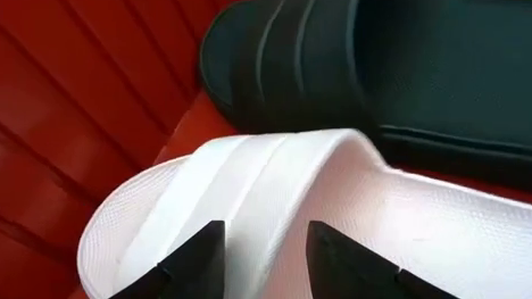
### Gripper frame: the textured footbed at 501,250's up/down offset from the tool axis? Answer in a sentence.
Viewed through the wrist-mounted camera, the textured footbed at 501,250 is displaced vertically from the gripper's boresight by 12 millimeters down.

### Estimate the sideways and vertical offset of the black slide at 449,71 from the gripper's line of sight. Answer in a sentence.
Getting the TCP in line with the black slide at 449,71 takes 87 millimeters right and 42 millimeters up.

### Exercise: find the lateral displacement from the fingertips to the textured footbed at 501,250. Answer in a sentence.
Measured left/right from the fingertips, the textured footbed at 501,250 sits 81 millimeters right.

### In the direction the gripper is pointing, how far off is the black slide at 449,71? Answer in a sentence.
Along where the gripper points, the separation between its tips and the black slide at 449,71 is 74 millimeters.

